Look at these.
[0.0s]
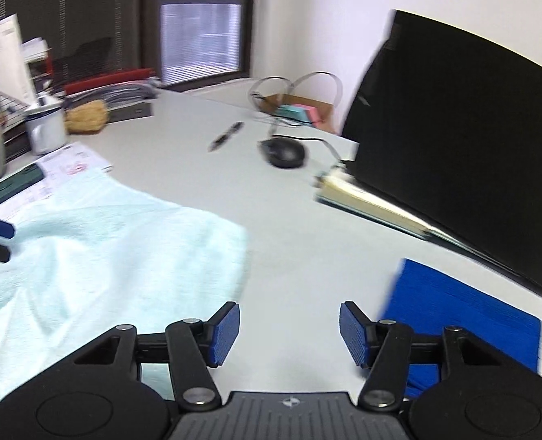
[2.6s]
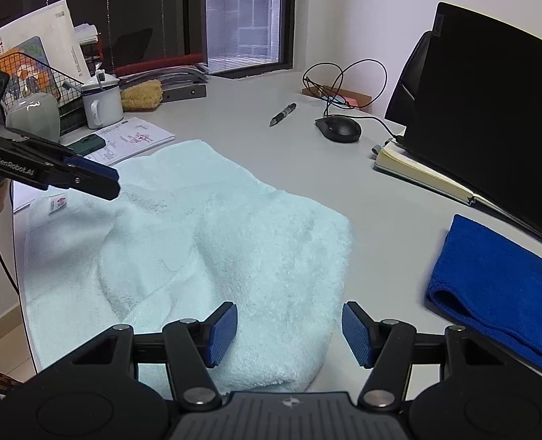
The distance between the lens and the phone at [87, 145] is 0.477 metres.
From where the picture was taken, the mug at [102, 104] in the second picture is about 0.558 metres away.
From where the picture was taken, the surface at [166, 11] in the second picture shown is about 1.066 metres away.
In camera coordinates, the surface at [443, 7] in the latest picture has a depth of 0.257 metres.
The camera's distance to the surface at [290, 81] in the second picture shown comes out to 1.702 metres.
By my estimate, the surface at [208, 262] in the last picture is 0.242 metres from the camera.
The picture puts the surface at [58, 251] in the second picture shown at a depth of 0.265 metres.
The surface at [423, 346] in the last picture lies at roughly 0.079 metres from the camera.
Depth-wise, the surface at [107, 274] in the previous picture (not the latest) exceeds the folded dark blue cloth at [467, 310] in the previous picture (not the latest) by 0.040 metres.
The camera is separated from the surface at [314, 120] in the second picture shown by 0.566 metres.
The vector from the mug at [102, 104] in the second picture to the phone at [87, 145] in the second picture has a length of 0.144 metres.
